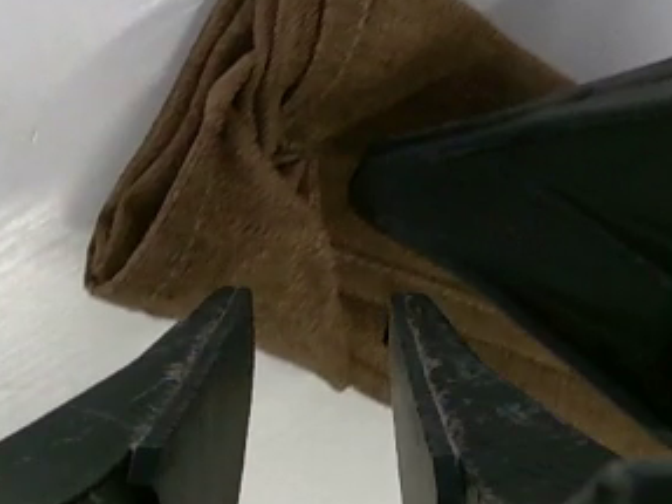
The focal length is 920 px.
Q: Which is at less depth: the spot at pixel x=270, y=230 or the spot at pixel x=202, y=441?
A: The spot at pixel x=202, y=441
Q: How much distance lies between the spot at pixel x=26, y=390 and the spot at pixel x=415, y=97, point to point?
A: 105mm
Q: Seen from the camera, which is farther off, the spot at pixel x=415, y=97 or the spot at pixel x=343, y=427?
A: The spot at pixel x=343, y=427
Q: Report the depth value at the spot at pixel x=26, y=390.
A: 201mm
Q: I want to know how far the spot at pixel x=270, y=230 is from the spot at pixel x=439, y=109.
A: 51mm
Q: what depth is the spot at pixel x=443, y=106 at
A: 199mm
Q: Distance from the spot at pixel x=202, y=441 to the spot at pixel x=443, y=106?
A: 117mm
